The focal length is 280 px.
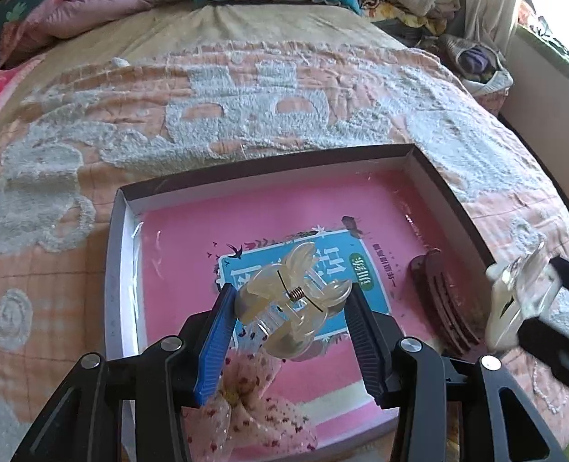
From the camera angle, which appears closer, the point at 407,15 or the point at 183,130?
the point at 183,130

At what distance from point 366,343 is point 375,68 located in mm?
545

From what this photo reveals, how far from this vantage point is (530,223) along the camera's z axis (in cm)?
27.3

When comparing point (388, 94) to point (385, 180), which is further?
point (388, 94)

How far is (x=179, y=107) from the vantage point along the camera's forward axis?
338mm

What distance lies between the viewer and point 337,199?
26.4cm

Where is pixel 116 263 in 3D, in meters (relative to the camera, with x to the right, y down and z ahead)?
(-0.128, 0.026, 0.186)

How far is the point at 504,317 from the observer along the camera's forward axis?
12.3cm

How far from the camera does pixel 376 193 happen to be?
0.894 ft

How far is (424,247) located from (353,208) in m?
0.08

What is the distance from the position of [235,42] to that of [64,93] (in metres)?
0.35

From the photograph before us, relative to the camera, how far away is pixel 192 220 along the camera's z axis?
241 millimetres

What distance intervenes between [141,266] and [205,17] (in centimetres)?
77.4

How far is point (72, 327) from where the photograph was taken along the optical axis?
17.4cm

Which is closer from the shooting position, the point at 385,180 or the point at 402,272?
the point at 402,272

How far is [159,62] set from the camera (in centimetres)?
39.4

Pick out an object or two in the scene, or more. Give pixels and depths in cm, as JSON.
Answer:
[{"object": "shallow pink-lined tray", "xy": [440, 181], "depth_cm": 24.8}]

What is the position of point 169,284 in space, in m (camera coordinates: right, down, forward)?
(-0.092, 0.043, 0.209)
